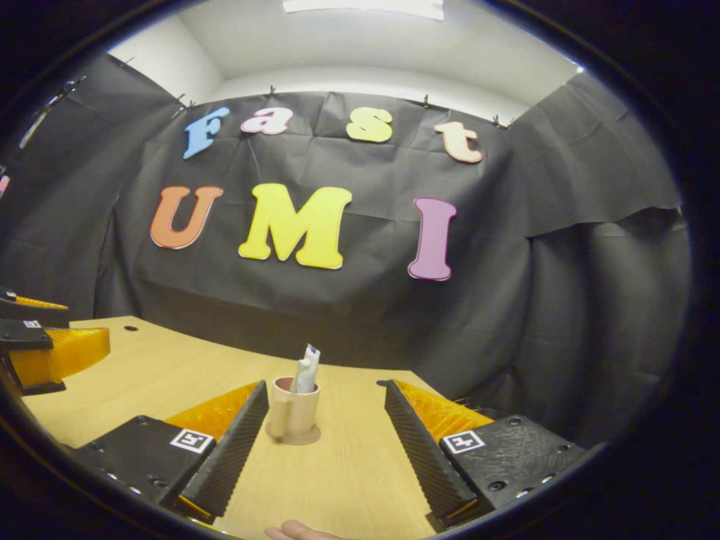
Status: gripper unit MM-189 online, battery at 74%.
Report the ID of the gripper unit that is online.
The gripper unit that is online is MM-189.
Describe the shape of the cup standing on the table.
Roughly cylindrical, with a handle
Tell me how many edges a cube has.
A cube has twelve edges.
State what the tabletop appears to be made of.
The tabletop appears to be made of light wood or a wood-look laminate.
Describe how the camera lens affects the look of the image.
Strong fisheye distortion with dark corners
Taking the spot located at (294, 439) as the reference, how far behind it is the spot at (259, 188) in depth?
50.2 centimeters.
